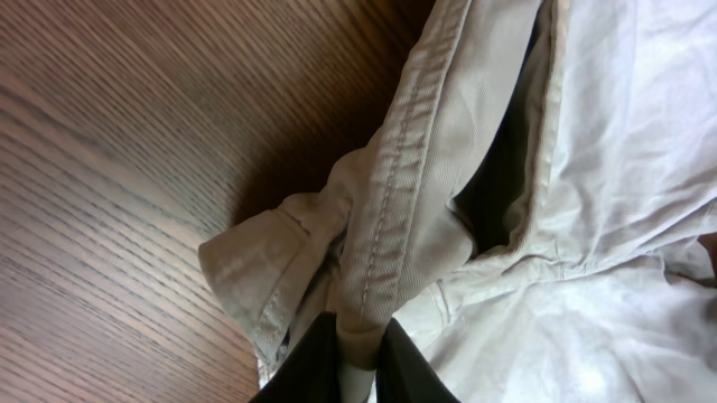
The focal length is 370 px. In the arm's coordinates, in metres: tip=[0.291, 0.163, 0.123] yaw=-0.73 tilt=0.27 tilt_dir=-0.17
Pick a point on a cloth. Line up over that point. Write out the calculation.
Cloth: at (561, 218)
Going straight down, the gripper lands at: (355, 331)
Offset right in the picture ~ 0.171 m
Offset up in the picture ~ -0.024 m, after correcting for the viewing angle (in raw pixels, the point is above the landing spot)
Picture right, in the arm's axes = (cos(yaw), sin(yaw)) = (cos(-0.73), sin(-0.73)) = (0.745, -0.667)
Picture up, in the arm's axes = (-sin(yaw), cos(yaw)) = (0.667, 0.745)
Move = offset right * picture right + offset up * picture up = 0.171 * (0.745, -0.667) + (-0.024) * (0.667, 0.745) = (0.111, -0.132) m
Goal = tip + move = (0.291, 0.163) + (0.111, -0.132) = (0.402, 0.031) m
Length of the move = sqrt(0.111**2 + (-0.132)**2) = 0.172 m
Lined up already (within 0.02 m)? 0.172 >= 0.02, so no
